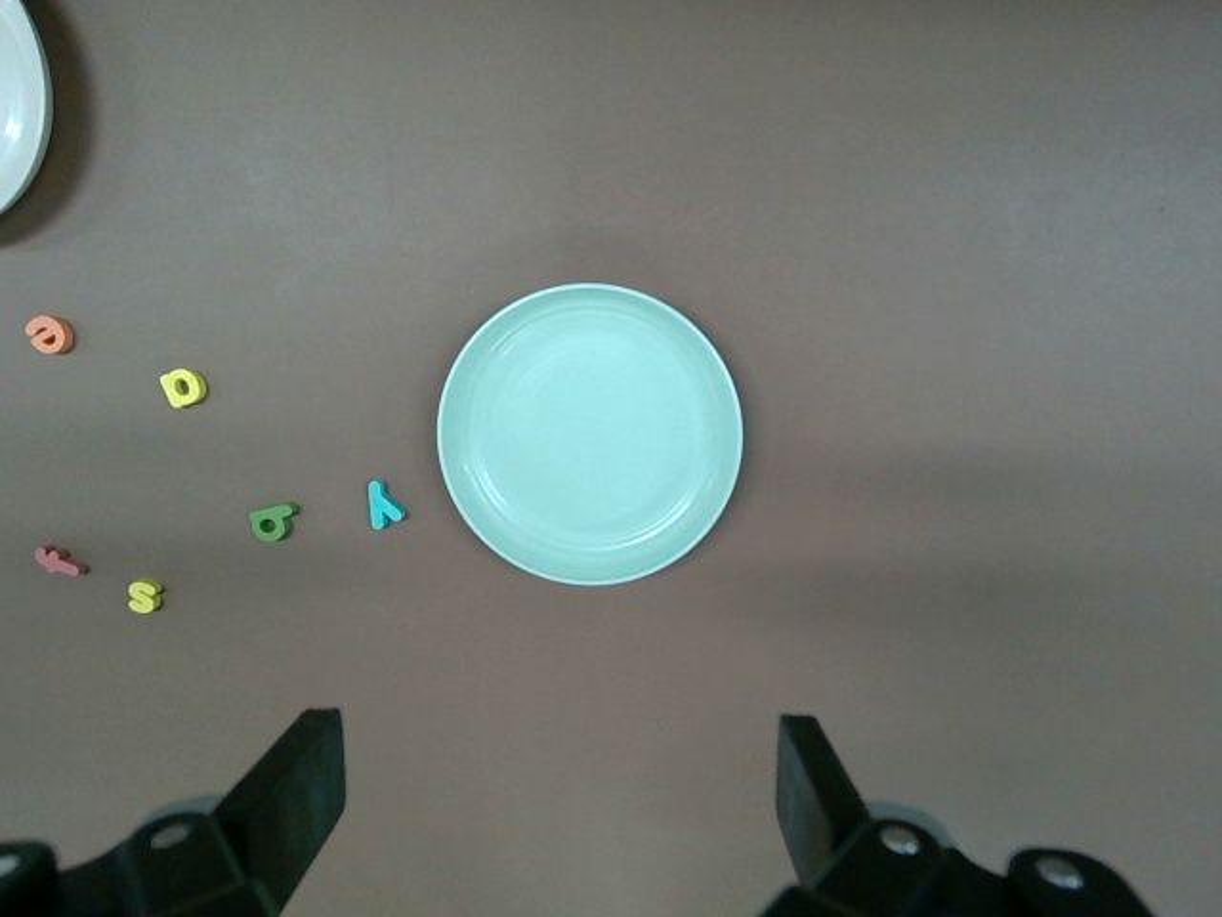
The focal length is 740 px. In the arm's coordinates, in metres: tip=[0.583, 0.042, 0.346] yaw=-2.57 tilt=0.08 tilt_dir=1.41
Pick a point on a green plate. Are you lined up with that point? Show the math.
Green plate: pixel (589, 436)
Where the gripper would land: (622, 459)
Offset right in the image ~ -0.023 m
Offset up in the image ~ 0.016 m
Image right, in the arm's axes = (cos(yaw), sin(yaw)) = (cos(-2.57), sin(-2.57)) = (-0.841, -0.541)
Image up, in the arm's axes = (-sin(yaw), cos(yaw)) = (0.541, -0.841)
Move = offset right * image right + offset up * image up = -0.023 * (-0.841, -0.541) + 0.016 * (0.541, -0.841) = (0.028, -0.001) m
Target = tip + move = (0.583, 0.042) + (0.028, -0.001) = (0.611, 0.041) m
Length of the move = sqrt(0.028**2 + (-0.001)**2) = 0.028 m
Lined up (within 0.02 m)? 0.028 >= 0.02, so no
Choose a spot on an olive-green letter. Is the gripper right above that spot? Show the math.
Olive-green letter: pixel (273, 520)
Where the gripper would land: (622, 459)
Offset right in the image ~ -0.248 m
Offset up in the image ~ -0.043 m
Image right, in the arm's axes = (cos(yaw), sin(yaw)) = (cos(-2.57), sin(-2.57)) = (-0.841, -0.541)
Image up, in the arm's axes = (-sin(yaw), cos(yaw)) = (0.541, -0.841)
Move = offset right * image right + offset up * image up = -0.248 * (-0.841, -0.541) + (-0.043) * (0.541, -0.841) = (0.185, 0.170) m
Target = tip + move = (0.583, 0.042) + (0.185, 0.170) = (0.768, 0.212) m
Length of the move = sqrt(0.185**2 + 0.170**2) = 0.251 m
Lined up (within 0.02 m)? 0.251 >= 0.02, so no
